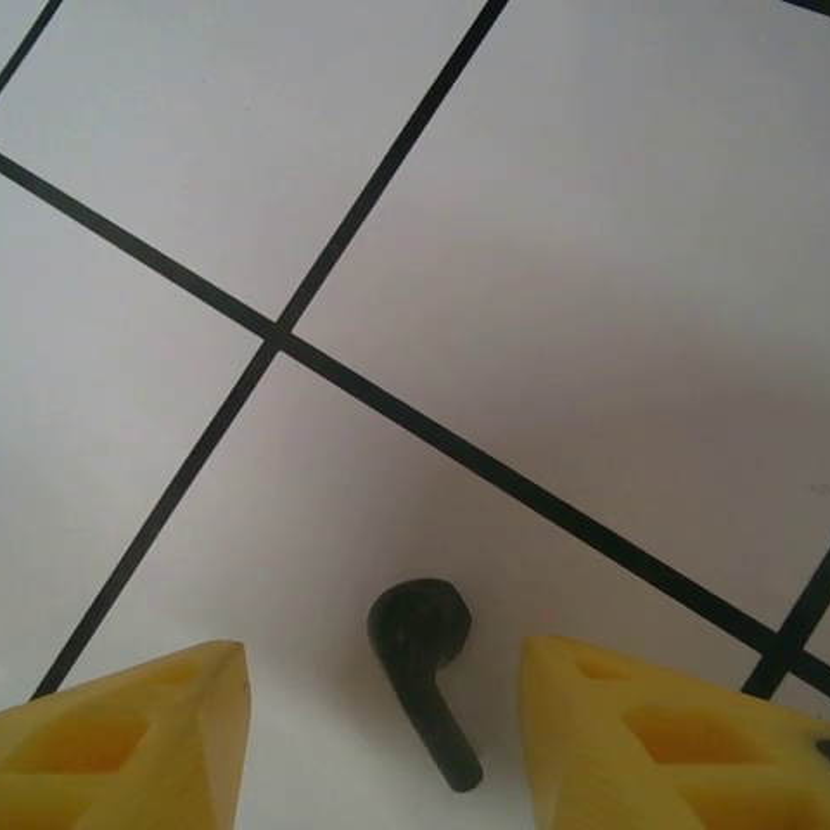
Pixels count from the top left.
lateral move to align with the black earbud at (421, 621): right 0.6cm
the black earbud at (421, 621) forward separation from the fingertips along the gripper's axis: 1.5cm
